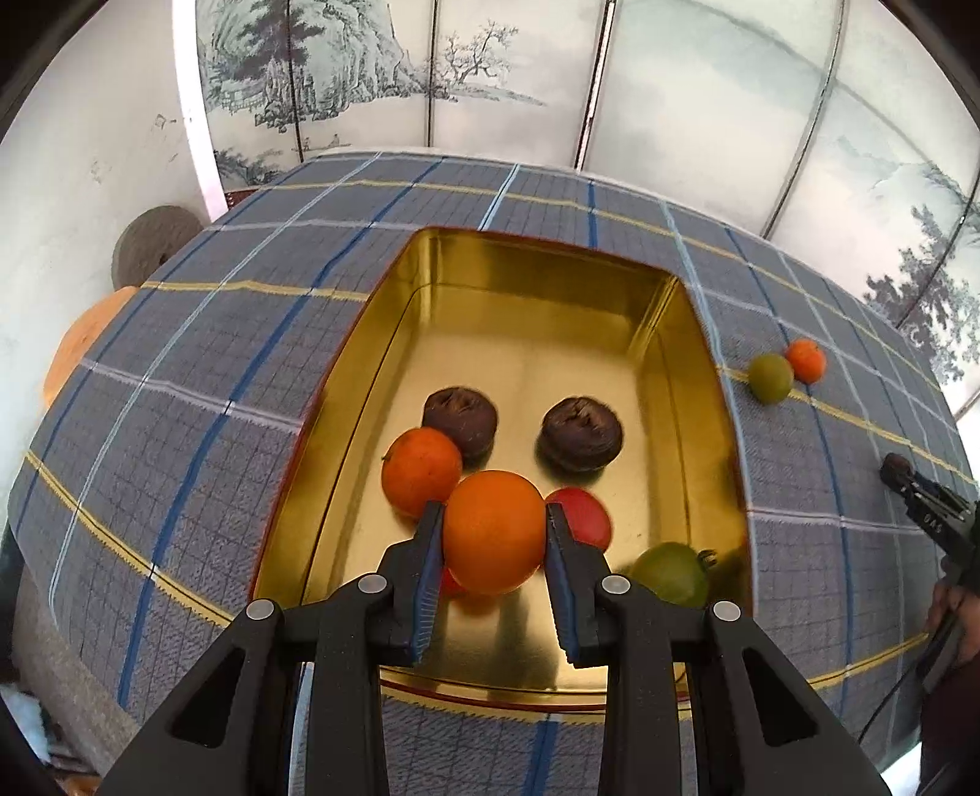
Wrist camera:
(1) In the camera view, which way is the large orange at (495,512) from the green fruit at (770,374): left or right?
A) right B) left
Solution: B)
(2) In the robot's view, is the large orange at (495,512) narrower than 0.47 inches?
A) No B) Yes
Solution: A)
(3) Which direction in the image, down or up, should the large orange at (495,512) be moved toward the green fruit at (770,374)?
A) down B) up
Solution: B)
